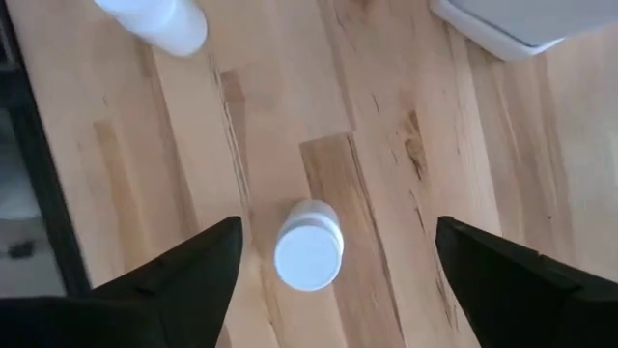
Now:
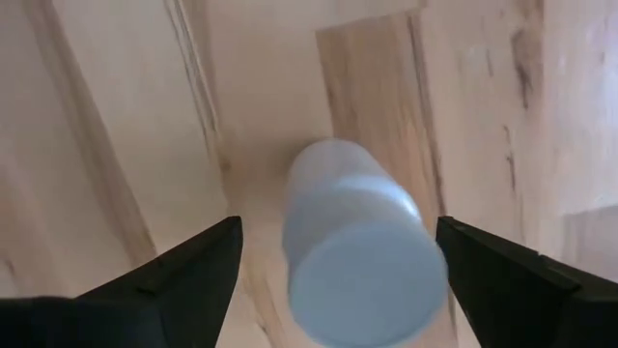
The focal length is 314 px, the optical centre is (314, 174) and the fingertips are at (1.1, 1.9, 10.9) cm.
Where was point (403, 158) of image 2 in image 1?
[351, 209]
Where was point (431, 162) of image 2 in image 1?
[368, 212]
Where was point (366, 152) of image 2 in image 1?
[329, 206]
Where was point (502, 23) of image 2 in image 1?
[398, 137]
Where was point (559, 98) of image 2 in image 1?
[439, 173]
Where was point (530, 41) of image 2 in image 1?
[416, 144]
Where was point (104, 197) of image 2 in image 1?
[187, 232]
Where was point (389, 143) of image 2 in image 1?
[342, 201]
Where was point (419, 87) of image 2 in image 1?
[357, 171]
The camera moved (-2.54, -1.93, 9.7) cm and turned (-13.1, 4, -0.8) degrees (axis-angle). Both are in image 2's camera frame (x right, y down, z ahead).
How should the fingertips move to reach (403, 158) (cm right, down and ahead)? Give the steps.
Same point in image 1: (351, 209)
Lens distortion: small
Corrected for the turn = (351, 209) rotated by (13.1, -4, 0.8) degrees = (329, 137)
Parallax in x = 329 - 403 = -74 px
Pixels from centre = 329 - 314 = 15 px
Depth = (focal length × move right - pixels from centre × move ahead) / parallax = (314 × (-2.54) - 15 × 9.7) / (-74) = (-797.56 - 145.5) / (-74) = -943.06 / (-74) = 12.7 cm
Right of the camera = (x - centre x) × depth / focal length = (403 - 314) × 12.7 / 314 = 3.6 cm
Down from the camera = (y - centre y) × depth / focal length = (158 - 174) × 12.7 / 314 = -0.6 cm
From the fingertips = (right, down, depth) - fingertips = (3.6, -0.6, 12.7) - (1.1, 1.9, 10.9) = (2.5, -2.5, 1.8) cm
Between the fingers? no
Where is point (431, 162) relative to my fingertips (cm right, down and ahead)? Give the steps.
Same point in image 1: (368, 212)
Lens distortion: small
Corrected for the turn = (368, 212) rotated by (13.1, -4, 0.8) degrees = (345, 140)
Parallax in x = 345 - 431 = -86 px
Pixels from centre = 345 - 314 = 31 px
Depth = (focal length × move right - pixels from centre × move ahead) / parallax = (314 × (-2.54) - 31 × 9.7) / (-86) = (-797.56 - 300.7) / (-86) = -1098.26 / (-86) = 12.8 cm
Right of the camera = (x - centre x) × depth / focal length = (431 - 314) × 12.8 / 314 = 4.8 cm
Down from the camera = (y - centre y) × depth / focal length = (162 - 174) × 12.8 / 314 = -0.5 cm
From the fingertips = (right, down, depth) - fingertips = (4.8, -0.5, 12.8) - (1.1, 1.9, 10.9) = (3.7, -2.4, 1.9) cm
Between the fingers? no
